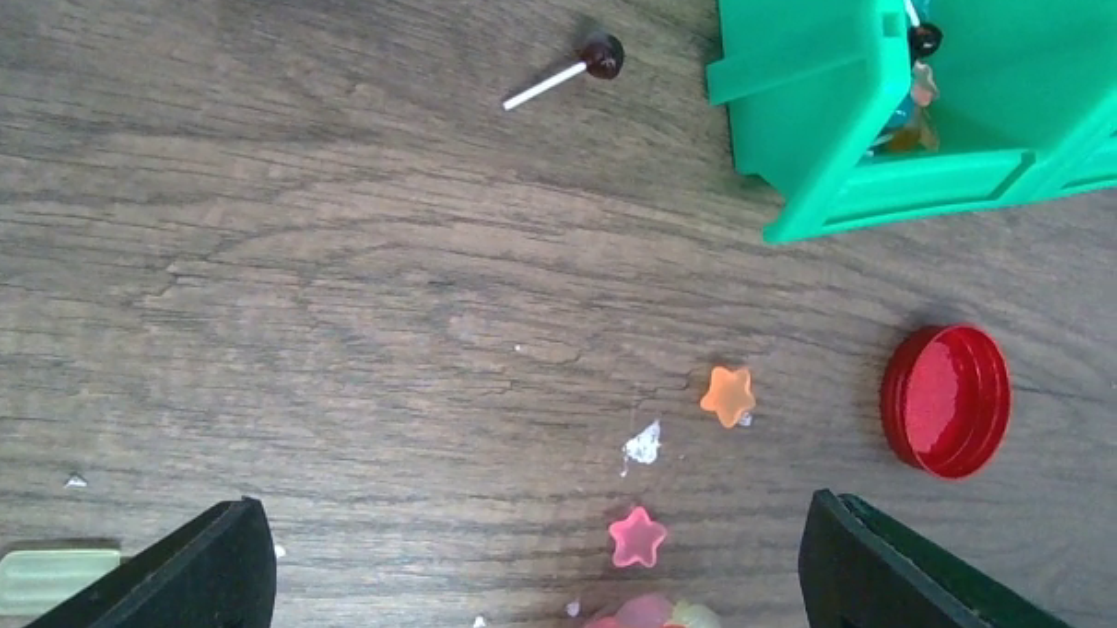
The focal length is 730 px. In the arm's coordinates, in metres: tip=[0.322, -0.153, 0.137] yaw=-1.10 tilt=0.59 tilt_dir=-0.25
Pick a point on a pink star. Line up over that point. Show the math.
Pink star: pixel (634, 536)
Going straight down, the gripper lands at: (363, 395)
Gap right in the image: about 0.090 m
Gap up in the image: about -0.054 m
Image right, in the arm's axes = (cos(yaw), sin(yaw)) = (cos(-1.10), sin(-1.10)) = (0.454, -0.891)
Image up, in the arm's axes = (-sin(yaw), cos(yaw)) = (0.891, 0.454)
Move = gap right * image right + gap up * image up = 0.090 * (0.454, -0.891) + (-0.054) * (0.891, 0.454) = (-0.007, -0.105) m
Goal = tip + move = (0.322, -0.153) + (-0.007, -0.105) = (0.315, -0.258) m
Length of the move = sqrt((-0.007)^2 + (-0.105)^2) = 0.105 m
Already lined up (within 0.02 m)? 0.105 >= 0.02, so no
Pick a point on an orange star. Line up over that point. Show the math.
Orange star: pixel (730, 398)
Going straight down, the gripper lands at: (363, 395)
Gap right in the image: about 0.129 m
Gap up in the image: about -0.009 m
Image right, in the arm's axes = (cos(yaw), sin(yaw)) = (cos(-1.10), sin(-1.10)) = (0.454, -0.891)
Image up, in the arm's axes = (-sin(yaw), cos(yaw)) = (0.891, 0.454)
Move = gap right * image right + gap up * image up = 0.129 * (0.454, -0.891) + (-0.009) * (0.891, 0.454) = (0.051, -0.119) m
Goal = tip + move = (0.322, -0.153) + (0.051, -0.119) = (0.373, -0.272) m
Length of the move = sqrt(0.051^2 + (-0.119)^2) = 0.129 m
Already lined up (within 0.02 m)? 0.129 >= 0.02, so no
